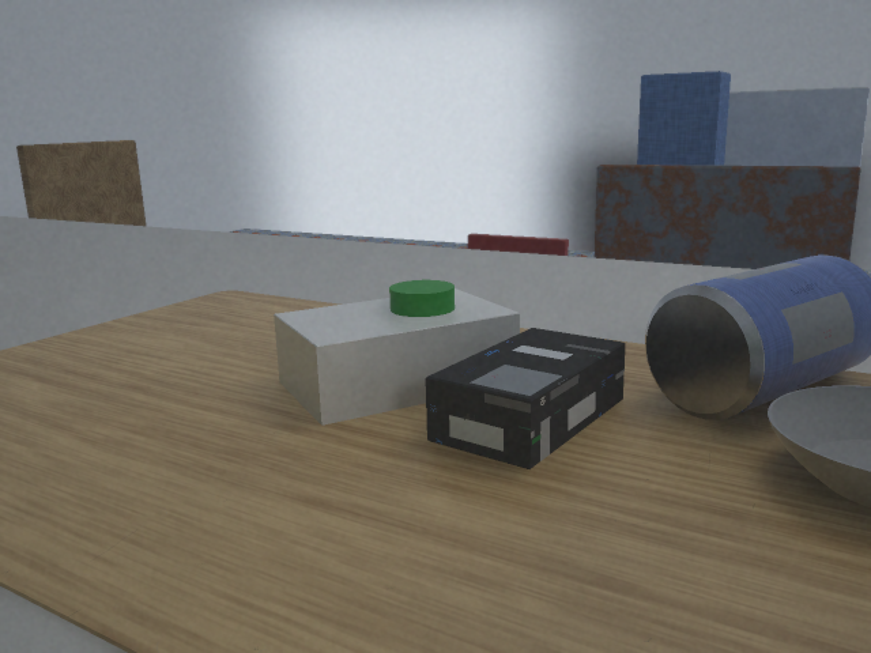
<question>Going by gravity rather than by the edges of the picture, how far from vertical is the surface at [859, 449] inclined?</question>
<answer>90°</answer>
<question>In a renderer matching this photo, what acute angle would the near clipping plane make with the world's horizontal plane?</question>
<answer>74°</answer>
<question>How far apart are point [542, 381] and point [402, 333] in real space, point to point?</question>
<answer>8.4 centimeters</answer>
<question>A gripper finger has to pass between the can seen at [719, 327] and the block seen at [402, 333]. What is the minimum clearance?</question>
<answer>6.7 centimeters</answer>
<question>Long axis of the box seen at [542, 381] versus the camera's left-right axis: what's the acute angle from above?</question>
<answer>54°</answer>
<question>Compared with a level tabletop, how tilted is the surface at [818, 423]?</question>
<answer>46°</answer>
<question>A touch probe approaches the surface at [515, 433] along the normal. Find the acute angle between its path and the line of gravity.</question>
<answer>90°</answer>
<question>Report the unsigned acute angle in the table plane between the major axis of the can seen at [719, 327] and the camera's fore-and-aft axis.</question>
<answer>55°</answer>
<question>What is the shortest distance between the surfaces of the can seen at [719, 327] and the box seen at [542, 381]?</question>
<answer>1.0 centimeters</answer>
